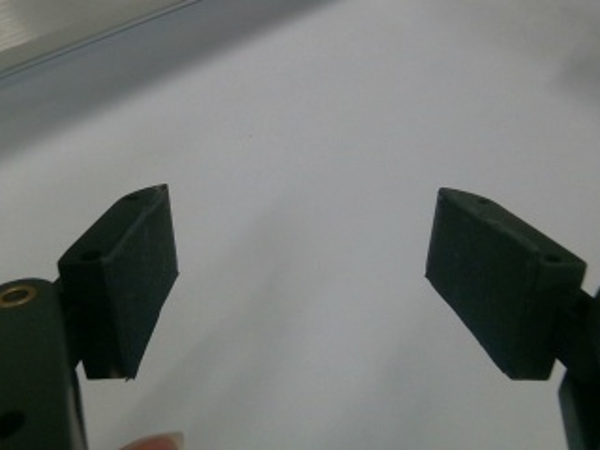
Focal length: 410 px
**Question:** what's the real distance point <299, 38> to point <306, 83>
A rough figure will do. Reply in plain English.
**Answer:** Best guess: 0.04 meters.

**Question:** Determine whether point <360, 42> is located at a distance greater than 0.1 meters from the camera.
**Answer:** Yes.

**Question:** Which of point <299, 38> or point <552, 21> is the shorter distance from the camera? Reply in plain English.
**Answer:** Point <299, 38>, it seems.

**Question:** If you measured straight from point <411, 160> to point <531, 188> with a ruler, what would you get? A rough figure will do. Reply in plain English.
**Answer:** The distance is about 0.07 meters.

